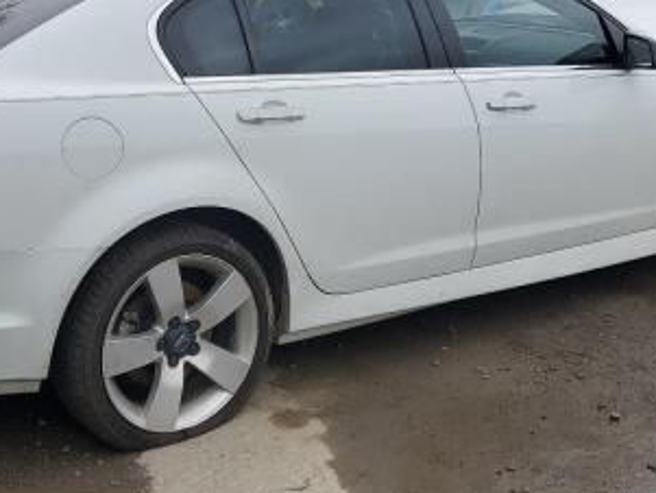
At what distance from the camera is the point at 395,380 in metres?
4.19

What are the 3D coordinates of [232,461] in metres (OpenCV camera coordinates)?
(-0.30, 0.67, 3.56)

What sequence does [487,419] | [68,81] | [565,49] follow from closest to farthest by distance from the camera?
[68,81], [487,419], [565,49]

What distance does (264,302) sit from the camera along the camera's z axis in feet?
12.0

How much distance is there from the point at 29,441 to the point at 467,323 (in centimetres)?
192

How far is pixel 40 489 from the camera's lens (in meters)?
3.34

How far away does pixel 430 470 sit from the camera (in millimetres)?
3581

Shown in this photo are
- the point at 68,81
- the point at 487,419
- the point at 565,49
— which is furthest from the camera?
the point at 565,49

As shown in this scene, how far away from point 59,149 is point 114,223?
0.86ft

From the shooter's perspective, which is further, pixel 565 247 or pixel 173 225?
pixel 565 247

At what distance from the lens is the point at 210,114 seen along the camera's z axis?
3459 mm

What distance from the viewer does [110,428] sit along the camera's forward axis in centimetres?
342

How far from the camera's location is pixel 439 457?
12.0ft

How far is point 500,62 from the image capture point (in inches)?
171

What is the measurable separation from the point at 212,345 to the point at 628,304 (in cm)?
220

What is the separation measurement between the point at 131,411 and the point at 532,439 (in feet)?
4.31

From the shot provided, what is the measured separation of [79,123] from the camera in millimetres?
3187

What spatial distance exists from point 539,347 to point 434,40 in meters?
1.28

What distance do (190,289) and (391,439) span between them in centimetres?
82

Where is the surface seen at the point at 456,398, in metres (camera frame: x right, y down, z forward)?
(0.45, 0.53, 4.08)

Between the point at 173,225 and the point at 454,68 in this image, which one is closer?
the point at 173,225

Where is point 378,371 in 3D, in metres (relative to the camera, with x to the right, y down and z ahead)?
(0.18, 0.46, 4.26)
